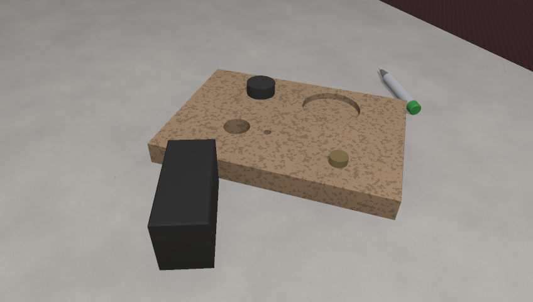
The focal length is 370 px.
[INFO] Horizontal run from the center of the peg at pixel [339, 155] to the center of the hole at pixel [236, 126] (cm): 9.3
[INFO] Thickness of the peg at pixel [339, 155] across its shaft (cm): 1.5
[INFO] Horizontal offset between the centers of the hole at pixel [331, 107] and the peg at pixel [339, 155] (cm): 7.8
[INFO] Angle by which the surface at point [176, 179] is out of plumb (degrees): 90
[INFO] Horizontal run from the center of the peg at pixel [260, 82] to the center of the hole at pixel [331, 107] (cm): 7.1
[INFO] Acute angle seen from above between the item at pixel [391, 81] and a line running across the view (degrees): 81
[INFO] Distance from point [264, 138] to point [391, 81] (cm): 18.3
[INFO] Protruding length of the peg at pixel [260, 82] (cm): 1.1
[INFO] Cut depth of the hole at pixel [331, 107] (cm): 0.6
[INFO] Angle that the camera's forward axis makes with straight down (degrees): 51
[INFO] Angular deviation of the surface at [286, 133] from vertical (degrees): 90
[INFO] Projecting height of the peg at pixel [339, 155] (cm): 0.6
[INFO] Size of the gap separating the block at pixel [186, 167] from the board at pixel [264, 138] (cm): 0.5
